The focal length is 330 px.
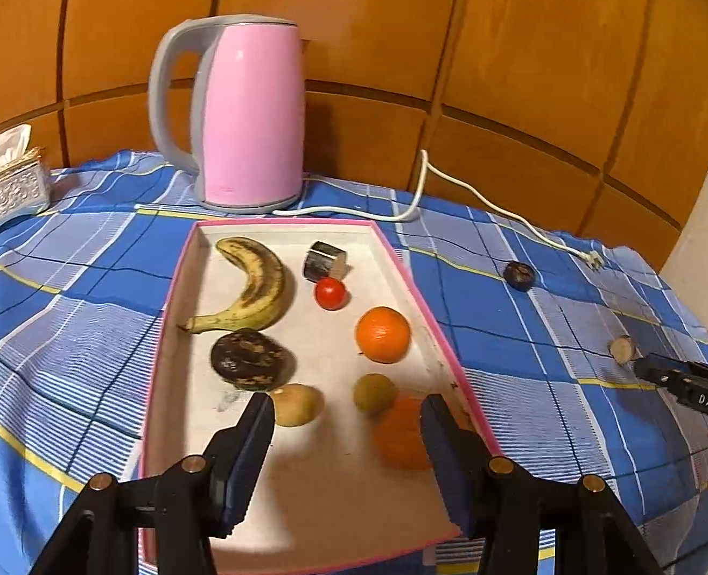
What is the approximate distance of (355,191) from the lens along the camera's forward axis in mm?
498

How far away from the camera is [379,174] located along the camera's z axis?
552mm

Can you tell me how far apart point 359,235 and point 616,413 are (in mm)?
329

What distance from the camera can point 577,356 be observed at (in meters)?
0.294

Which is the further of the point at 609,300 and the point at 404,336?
the point at 609,300

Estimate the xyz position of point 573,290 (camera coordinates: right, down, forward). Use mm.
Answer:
(319, -2, 407)

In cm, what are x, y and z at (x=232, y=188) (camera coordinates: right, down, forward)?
(-14.0, -11.7, 35.6)

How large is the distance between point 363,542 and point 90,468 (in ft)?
0.532

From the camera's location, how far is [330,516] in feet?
0.468

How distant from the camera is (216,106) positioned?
0.298 metres

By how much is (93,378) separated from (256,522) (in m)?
0.151

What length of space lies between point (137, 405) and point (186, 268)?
12.6 cm

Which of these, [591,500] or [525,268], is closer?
[591,500]

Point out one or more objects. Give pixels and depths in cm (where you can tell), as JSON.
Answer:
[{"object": "banana", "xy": [257, 287], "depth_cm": 24.2}, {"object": "pink kettle", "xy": [252, 115], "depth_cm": 31.4}, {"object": "red tomato", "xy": [331, 294], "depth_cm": 25.9}, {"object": "tissue box", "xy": [7, 190]}, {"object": "dark fruit", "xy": [249, 360], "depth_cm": 17.9}, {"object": "pink-rimmed tray", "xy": [171, 314], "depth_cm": 20.7}]

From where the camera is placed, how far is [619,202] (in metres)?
0.537

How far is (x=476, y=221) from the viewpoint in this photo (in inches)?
19.92

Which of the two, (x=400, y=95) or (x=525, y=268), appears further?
(x=400, y=95)

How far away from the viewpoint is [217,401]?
18.5cm
